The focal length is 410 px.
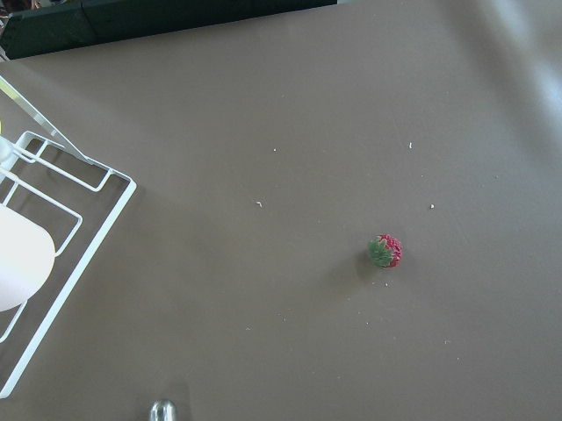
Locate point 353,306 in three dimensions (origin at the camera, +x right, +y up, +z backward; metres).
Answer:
(0.068, -0.089, -0.389)

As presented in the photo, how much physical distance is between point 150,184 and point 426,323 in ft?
1.002

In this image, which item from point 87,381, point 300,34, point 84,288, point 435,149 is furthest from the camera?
point 300,34

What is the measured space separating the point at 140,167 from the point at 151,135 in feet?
0.125

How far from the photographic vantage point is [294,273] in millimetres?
397

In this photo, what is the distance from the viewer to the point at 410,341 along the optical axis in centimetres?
38.0

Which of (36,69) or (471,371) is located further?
(36,69)

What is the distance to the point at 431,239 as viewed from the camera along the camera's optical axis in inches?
16.17

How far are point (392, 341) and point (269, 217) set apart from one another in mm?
167

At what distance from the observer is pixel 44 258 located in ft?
1.000

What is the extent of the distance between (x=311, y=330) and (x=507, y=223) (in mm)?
229

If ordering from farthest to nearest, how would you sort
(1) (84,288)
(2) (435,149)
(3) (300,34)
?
(3) (300,34) → (2) (435,149) → (1) (84,288)

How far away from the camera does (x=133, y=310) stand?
15.12 inches

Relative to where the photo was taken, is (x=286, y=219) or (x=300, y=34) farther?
(x=300, y=34)

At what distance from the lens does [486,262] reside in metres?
0.404

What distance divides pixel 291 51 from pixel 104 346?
0.371 meters

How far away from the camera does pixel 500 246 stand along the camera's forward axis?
0.409m

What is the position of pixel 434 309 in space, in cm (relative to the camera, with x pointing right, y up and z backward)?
(14.5, -9.2, -38.9)

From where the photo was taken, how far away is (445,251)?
40.7cm

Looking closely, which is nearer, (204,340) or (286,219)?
(204,340)

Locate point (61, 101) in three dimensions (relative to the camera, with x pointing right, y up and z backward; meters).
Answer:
(-0.244, 0.124, -0.452)

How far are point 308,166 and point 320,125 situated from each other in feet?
0.166

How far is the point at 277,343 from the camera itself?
377 millimetres
